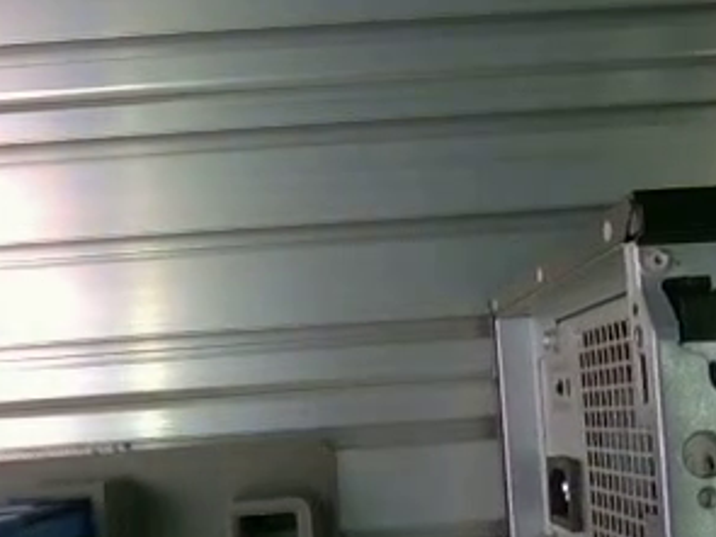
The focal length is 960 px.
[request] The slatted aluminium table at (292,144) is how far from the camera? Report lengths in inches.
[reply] 15.1
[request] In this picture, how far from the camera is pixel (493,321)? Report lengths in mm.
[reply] 372
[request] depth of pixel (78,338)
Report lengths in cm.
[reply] 36.9
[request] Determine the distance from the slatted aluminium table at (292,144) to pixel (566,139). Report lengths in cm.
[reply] 10.9
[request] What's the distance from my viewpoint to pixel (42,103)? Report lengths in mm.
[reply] 383
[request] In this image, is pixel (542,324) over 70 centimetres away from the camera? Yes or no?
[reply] No.
